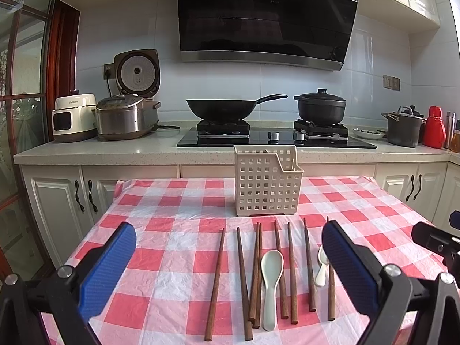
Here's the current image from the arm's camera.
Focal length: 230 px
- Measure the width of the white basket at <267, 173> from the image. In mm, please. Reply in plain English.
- From the image, the width of the white basket at <267, 173> is estimated at 143 millimetres.
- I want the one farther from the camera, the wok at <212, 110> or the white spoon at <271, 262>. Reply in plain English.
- When the wok at <212, 110> and the white spoon at <271, 262> are compared by camera distance, the farther is the wok.
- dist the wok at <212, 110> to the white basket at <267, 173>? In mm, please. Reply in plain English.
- The real-world distance between the wok at <212, 110> and the white basket at <267, 173> is approximately 489 millimetres.
